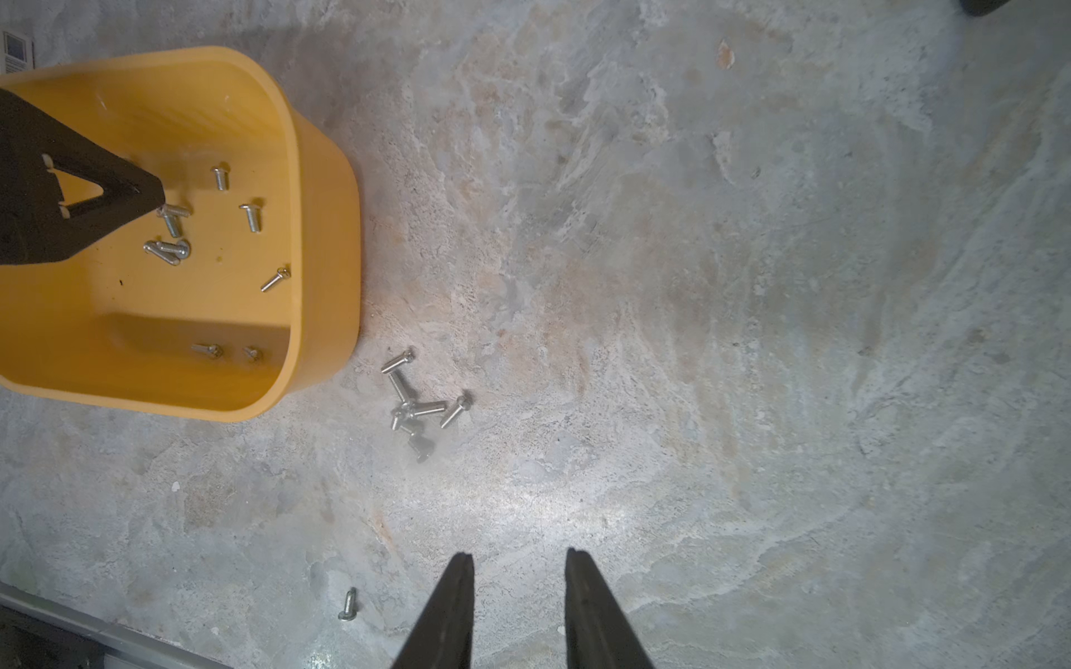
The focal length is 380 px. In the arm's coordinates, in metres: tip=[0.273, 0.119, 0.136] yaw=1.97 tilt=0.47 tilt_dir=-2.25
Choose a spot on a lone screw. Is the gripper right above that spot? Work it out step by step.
Lone screw: pixel (347, 606)
Going straight down, the gripper lands at: (573, 435)
Error right in the image ≈ -0.156 m
Error up in the image ≈ -0.124 m
Image right, in the arm's axes = (cos(yaw), sin(yaw)) = (cos(1.97), sin(1.97)) = (-0.389, 0.921)
Image up, in the arm's axes = (-sin(yaw), cos(yaw)) = (-0.921, -0.389)
Move = error right · image right + error up · image up = -0.156 · (-0.389, 0.921) + (-0.124) · (-0.921, -0.389) = (0.175, -0.095) m
Goal = tip + move = (0.273, 0.119) + (0.175, -0.095) = (0.448, 0.024) m
Distance to move = √(0.175² + (-0.095)²) = 0.199 m
Lined up (within 0.02 m)? 0.199 ≥ 0.02, so no
